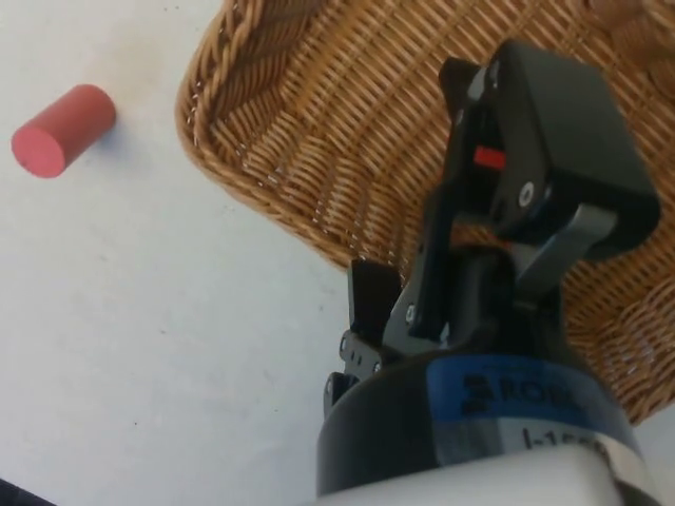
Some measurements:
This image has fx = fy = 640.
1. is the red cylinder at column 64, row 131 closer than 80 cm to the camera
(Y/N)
Y
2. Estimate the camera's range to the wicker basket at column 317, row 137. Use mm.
About 344 mm from the camera.
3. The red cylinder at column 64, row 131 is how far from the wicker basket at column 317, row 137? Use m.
0.128 m
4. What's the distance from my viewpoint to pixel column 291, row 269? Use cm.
Close to 41.7 cm.
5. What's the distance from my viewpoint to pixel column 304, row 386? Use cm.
The depth is 47.8 cm.
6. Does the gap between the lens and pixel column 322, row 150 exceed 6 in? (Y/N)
Y
